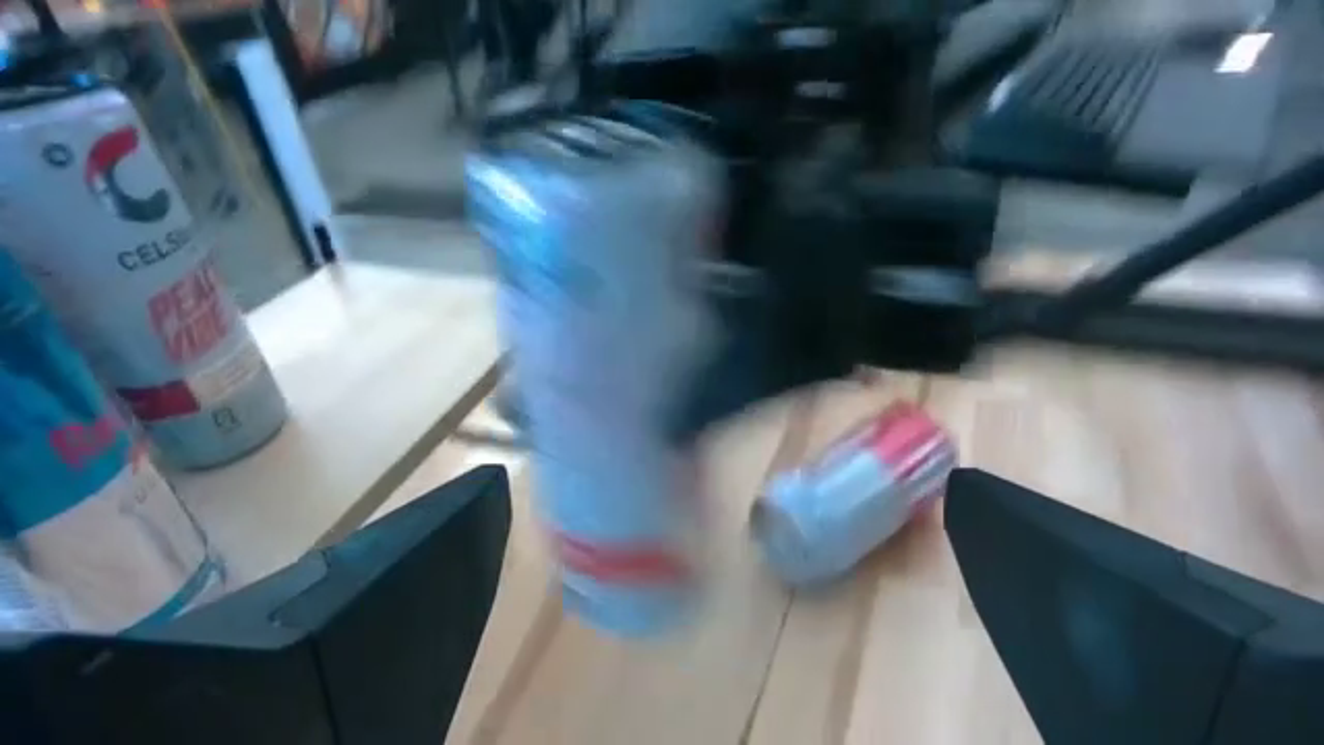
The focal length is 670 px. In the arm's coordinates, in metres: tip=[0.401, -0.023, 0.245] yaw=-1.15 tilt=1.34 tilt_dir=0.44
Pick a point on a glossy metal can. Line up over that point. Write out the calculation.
Glossy metal can: at (594, 195)
Spot straight below the gripper: below the picture
Error right in the picture ≈ -0.023 m
Error up in the picture ≈ 0.052 m
Picture right, in the arm's axes = (cos(yaw), sin(yaw)) = (cos(-1.15), sin(-1.15)) = (0.408, -0.913)
Picture up, in the arm's axes = (-sin(yaw), cos(yaw)) = (0.913, 0.408)
Move = error right * picture right + error up * picture up = -0.023 * (0.408, -0.913) + 0.052 * (0.913, 0.408) = (0.038, 0.042) m
Target = tip + move = (0.401, -0.023) + (0.038, 0.042) = (0.439, 0.019) m
Length of the move = sqrt(0.038^2 + 0.042^2) = 0.057 m
Lined up before moving (within 0.02 m)? 0.057 >= 0.02, so no
